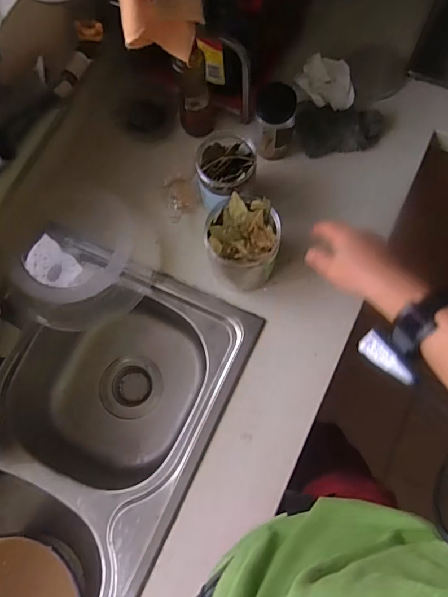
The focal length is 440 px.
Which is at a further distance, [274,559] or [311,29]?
[311,29]

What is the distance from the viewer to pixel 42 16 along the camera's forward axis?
578 mm

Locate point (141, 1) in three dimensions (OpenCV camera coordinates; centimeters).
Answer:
(-8.7, -31.2, 46.0)

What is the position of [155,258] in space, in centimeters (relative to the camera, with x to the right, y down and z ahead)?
(-10.6, -6.2, 67.5)

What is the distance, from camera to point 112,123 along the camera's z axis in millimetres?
718

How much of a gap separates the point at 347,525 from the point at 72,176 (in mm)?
616

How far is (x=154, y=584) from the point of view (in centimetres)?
56.6

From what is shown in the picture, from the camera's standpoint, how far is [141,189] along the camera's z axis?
68.9 centimetres

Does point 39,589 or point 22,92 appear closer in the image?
point 22,92

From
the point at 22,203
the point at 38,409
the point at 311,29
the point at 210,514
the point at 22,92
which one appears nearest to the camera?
the point at 22,92

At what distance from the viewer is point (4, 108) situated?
0.519 meters

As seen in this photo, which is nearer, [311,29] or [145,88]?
[145,88]

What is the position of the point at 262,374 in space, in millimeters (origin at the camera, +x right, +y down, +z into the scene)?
(55, 108, 624)

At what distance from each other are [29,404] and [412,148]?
0.760 metres

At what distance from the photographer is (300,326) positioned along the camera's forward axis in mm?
642

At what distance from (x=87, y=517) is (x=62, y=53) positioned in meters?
0.649

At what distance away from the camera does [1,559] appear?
0.699 metres

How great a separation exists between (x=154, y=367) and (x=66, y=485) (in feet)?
0.825

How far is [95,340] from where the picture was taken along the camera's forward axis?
0.802 m

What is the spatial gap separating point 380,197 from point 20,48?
55.2 centimetres

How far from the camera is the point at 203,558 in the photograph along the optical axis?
1.875 ft

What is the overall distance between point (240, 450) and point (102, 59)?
64.6 centimetres

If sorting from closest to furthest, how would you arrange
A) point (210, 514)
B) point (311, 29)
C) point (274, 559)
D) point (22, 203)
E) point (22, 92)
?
1. point (274, 559)
2. point (22, 92)
3. point (210, 514)
4. point (22, 203)
5. point (311, 29)
